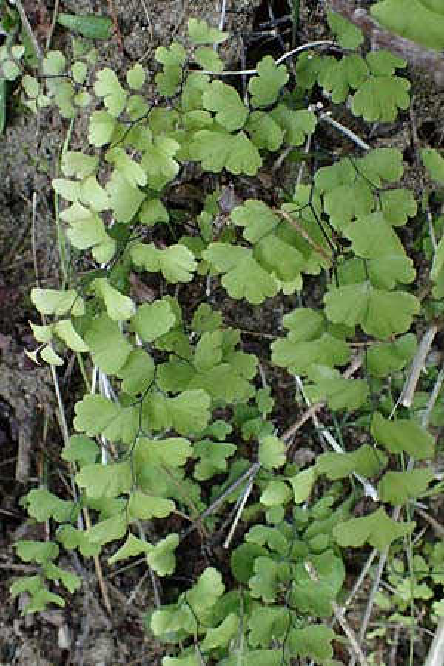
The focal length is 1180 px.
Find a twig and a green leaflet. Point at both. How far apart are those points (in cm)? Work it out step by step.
Twig: pixel (278, 61), depth ~ 26.2 cm
Green leaflet: pixel (372, 308), depth ~ 23.2 cm
Gap across the image ~ 5.8 cm
Depth gap = 26.2 - 23.2 = 3.0 cm
Straight-line distance = sqrt(gap across the image**2 + depth gap**2) = sqrt(5.8**2 + 3.0**2) = 6.5 cm
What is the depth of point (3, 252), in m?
0.319
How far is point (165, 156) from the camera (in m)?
0.253
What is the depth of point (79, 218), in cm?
25.8
